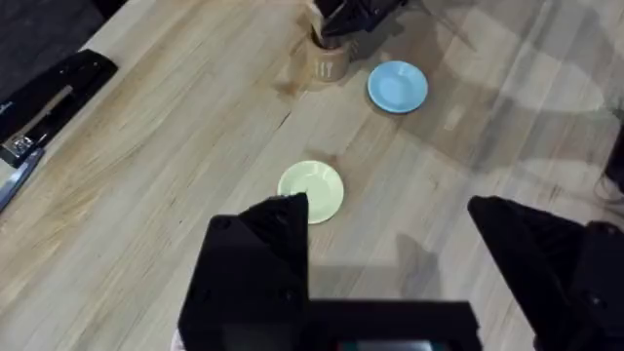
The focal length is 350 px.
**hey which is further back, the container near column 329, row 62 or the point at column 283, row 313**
container near column 329, row 62

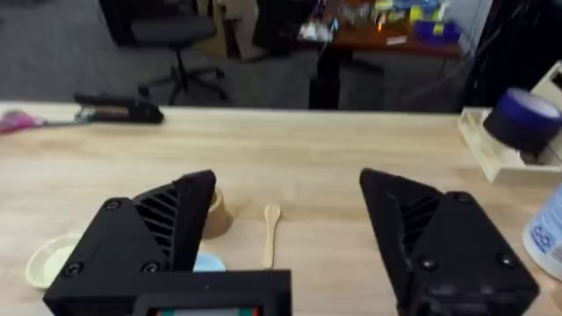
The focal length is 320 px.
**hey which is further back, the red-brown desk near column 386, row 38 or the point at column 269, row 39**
point at column 269, row 39

